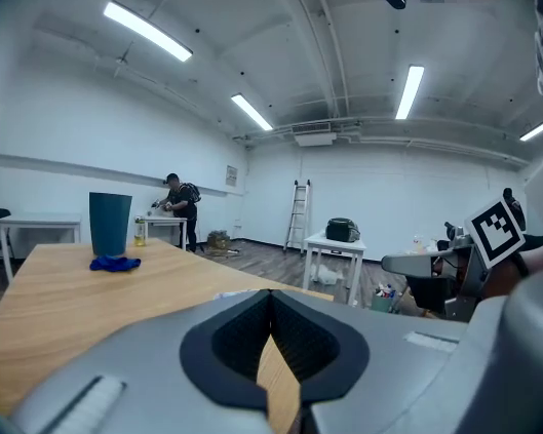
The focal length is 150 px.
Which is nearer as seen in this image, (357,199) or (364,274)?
(364,274)

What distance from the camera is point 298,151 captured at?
4069mm

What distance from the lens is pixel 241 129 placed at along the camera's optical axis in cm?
391.7

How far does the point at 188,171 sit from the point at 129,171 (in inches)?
47.94

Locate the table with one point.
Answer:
[65,285]

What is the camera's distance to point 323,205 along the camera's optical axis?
3.70 metres

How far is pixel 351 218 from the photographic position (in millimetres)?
3394

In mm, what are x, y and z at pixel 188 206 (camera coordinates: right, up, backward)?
(-1561, 190, -2689)

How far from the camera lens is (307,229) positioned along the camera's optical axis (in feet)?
12.62

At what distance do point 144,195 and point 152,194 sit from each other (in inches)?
6.41

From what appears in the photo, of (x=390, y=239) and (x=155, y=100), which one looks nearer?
(x=155, y=100)

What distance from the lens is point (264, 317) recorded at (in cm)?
9.7

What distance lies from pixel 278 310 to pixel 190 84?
3.60 m

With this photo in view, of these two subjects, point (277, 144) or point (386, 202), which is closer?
point (386, 202)

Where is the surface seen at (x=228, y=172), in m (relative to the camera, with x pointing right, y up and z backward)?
(-1.203, 1.235, -4.130)

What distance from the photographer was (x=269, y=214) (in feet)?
14.26

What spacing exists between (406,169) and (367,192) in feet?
3.63

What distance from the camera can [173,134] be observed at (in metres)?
2.58
